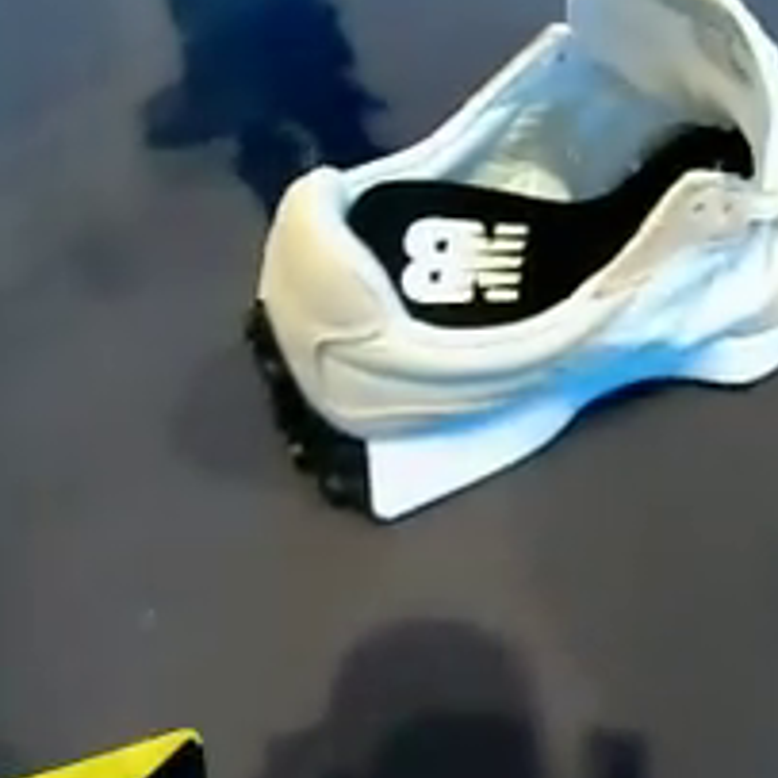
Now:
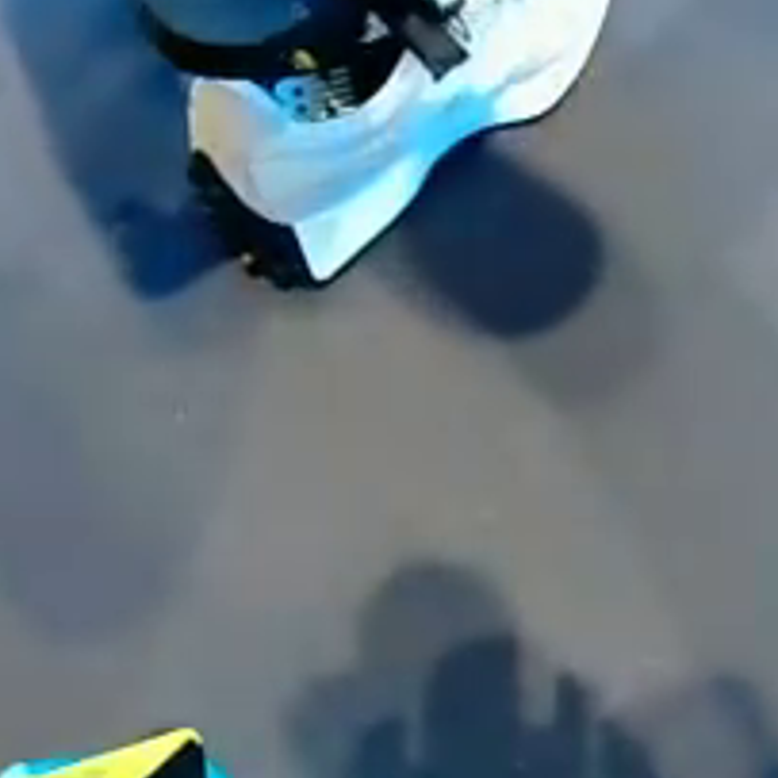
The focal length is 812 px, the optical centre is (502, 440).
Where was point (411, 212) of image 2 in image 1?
[529, 463]
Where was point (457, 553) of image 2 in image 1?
out of view
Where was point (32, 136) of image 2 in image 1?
[127, 154]
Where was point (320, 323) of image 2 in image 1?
[370, 566]
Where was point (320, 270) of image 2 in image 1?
[383, 506]
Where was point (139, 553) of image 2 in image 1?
[54, 751]
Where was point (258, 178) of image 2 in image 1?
[332, 378]
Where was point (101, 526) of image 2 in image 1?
[22, 696]
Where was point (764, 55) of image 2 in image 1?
out of view
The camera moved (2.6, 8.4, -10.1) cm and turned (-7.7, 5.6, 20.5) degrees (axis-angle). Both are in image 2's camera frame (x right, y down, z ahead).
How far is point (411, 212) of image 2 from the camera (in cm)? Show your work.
Match in image 1: (529, 463)
Lens distortion: small
With the camera's turn undone = (529, 463) rotated by (7.7, -5.6, -20.5) degrees = (438, 359)
Shift in y = 359 - 212 = 147 px
Pixels from centre = 359 - 440 = -81 px
Depth = (focal length * move down - pixels from centre * move ahead) / shift = (812 * 8.4 - (-81) * (-10.1)) / 147 = (6820.8 - 818.1) / 147 = 6002.7 / 147 = 40.8 cm
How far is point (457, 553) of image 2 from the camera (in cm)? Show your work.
Match in image 1: out of view, so can't triangulate
Estimated depth ≈ 35.8 cm
